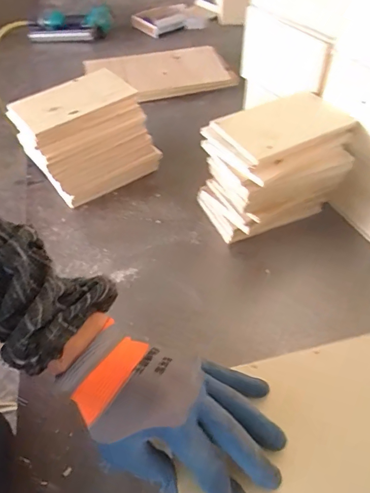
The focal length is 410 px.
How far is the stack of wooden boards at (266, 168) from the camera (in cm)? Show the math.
Endpoints: (199, 189), (350, 138)
Real size ≈ 25.7 cm
Size in pixels = √((350 - 199)² + (189 - 138)²) = 159 px
Depth = focal length × real size / size in pixels = 410 × 25.7 / 159 = 66.3 cm
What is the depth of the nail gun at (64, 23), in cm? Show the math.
Endpoints: (28, 31), (112, 21)
Real size ≈ 26.0 cm
Size in pixels = √((112 - 28)² + (31 - 21)²) = 85 px
Depth = focal length × real size / size in pixels = 410 × 26.0 / 85 = 125.4 cm
